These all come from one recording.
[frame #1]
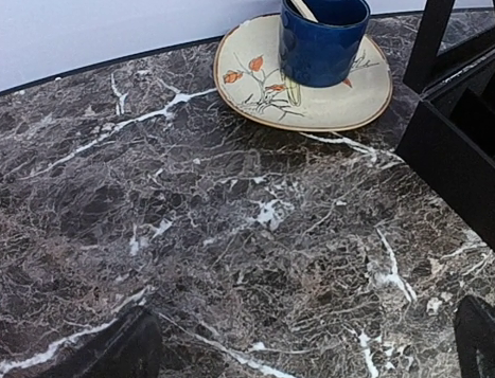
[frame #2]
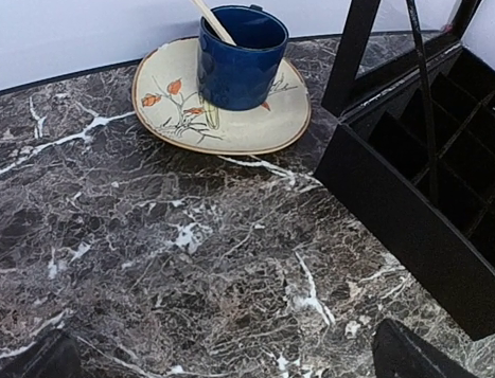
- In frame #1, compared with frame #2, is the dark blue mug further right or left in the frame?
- Right
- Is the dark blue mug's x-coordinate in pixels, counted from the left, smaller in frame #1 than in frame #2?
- No
